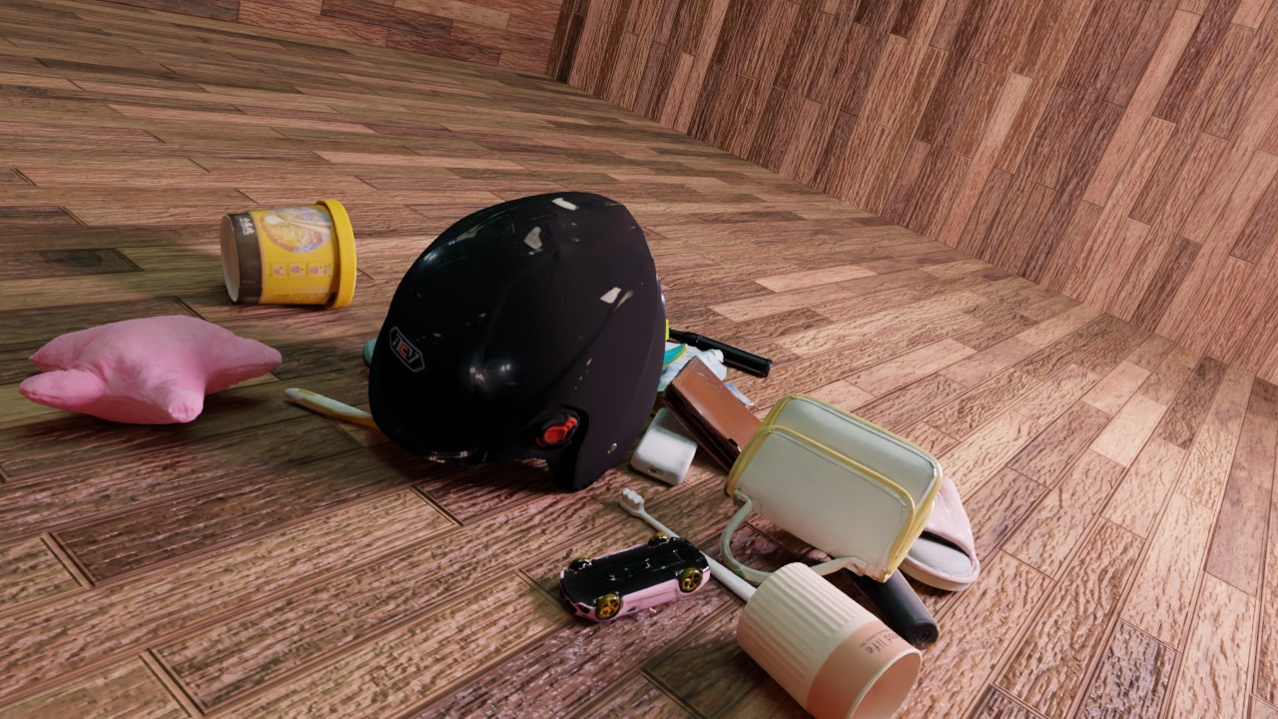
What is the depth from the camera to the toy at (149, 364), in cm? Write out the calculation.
Edges: (32, 362), (281, 362)
True size parallel to the image plane ≈ 20.1 cm
Size in pixels = 281 − 32 = 249 px
Focal length ≈ 920 px
Distance from the camera = focal length × true size / size in pixels = 920 × 20.1 / 249 = 74.3 cm
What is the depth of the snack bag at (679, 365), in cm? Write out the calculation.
Edges: (655, 401), (726, 366)
True size parallel to the image plane ≈ 9.4 cm
Size in pixels = √((726 − 655)² + (401 − 366)²) = 79 px
Distance from the camera = focal length × true size / size in pixels = 920 × 9.4 / 79 = 109.5 cm
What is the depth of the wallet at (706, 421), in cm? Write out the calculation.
Edges: (675, 375), (744, 446)
True size parallel to the image plane ≈ 10.5 cm
Size in pixels = √((744 − 675)² + (446 − 375)²) = 99 px
Distance from the camera = focal length × true size / size in pixels = 920 × 10.5 / 99 = 97.6 cm
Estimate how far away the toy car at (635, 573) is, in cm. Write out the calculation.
Edges: (562, 598), (705, 556)
True size parallel to the image plane ≈ 11.4 cm
Size in pixels = √((705 − 562)² + (598 − 556)²) = 149 px
Distance from the camera = focal length × true size / size in pixels = 920 × 11.4 / 149 = 70.4 cm
